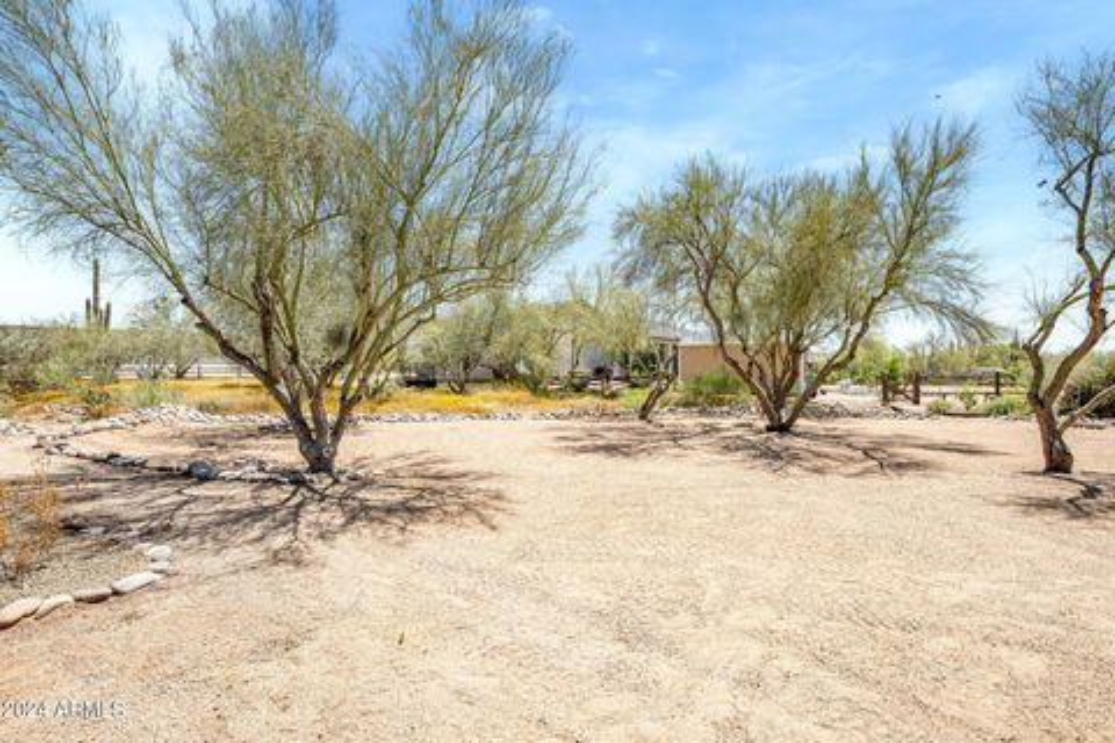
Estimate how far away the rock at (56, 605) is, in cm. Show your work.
Opposite edges: (32, 616), (74, 599)
Physical size: about 27.6 cm
Size in the image = sqrt((74 - 32)^2 + (616 - 599)^2) = 45 px
Focal length: about 660 px
Distance = focal length * physical size / size in the image = 660 * 27.6 / 45 = 404.8 cm
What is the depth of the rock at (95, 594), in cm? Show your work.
Opposite edges: (73, 598), (112, 592)
Physical size: about 25.2 cm
Size in the image = sqrt((112 - 73)^2 + (598 - 592)^2) = 39 px
Distance = focal length * physical size / size in the image = 660 * 25.2 / 39 = 426.5 cm
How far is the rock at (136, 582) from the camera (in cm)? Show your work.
Opposite edges: (112, 590), (161, 573)
Physical size: about 35.0 cm
Size in the image = sqrt((161 - 112)^2 + (590 - 573)^2) = 52 px
Distance = focal length * physical size / size in the image = 660 * 35.0 / 52 = 444.2 cm
